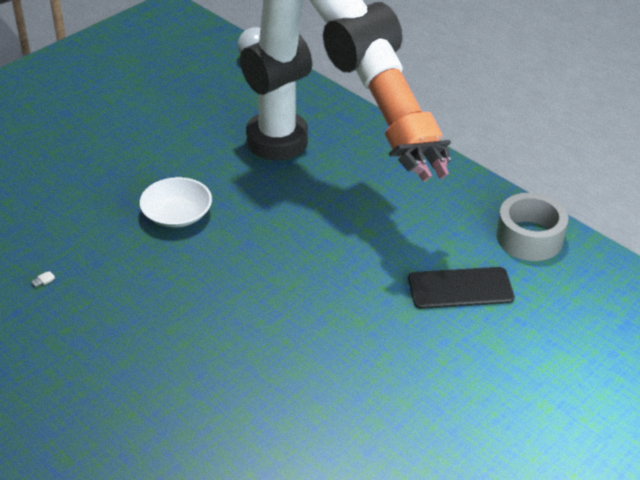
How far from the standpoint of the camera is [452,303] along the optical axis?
5.238 ft

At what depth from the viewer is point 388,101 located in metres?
1.561

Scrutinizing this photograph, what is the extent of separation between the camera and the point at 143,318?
1576 mm

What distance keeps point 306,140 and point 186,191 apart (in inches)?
9.04

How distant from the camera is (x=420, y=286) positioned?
5.315 ft

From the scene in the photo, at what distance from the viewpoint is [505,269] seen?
1650 millimetres

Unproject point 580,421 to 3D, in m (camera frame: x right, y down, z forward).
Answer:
(0.341, 0.237, 1.453)

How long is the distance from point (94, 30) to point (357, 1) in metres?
0.730

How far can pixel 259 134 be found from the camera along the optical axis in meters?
1.838

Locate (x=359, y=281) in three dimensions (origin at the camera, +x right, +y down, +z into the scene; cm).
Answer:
(5.8, 6.1, 163.7)

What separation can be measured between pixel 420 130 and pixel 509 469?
47.1cm

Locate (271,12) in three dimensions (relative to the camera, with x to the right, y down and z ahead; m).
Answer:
(-0.073, -0.340, 1.661)

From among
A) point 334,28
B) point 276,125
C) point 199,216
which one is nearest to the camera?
point 334,28

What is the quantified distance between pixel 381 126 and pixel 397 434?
2.163 feet

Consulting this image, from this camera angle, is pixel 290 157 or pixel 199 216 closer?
pixel 199 216

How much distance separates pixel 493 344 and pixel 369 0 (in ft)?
8.509

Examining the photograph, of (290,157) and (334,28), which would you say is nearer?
(334,28)

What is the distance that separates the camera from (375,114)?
194.3cm

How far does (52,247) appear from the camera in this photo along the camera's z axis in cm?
168.1

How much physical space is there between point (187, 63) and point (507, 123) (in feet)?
5.239

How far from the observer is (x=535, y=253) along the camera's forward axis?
5.463 feet

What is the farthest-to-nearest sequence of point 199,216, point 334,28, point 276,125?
point 276,125 > point 199,216 > point 334,28
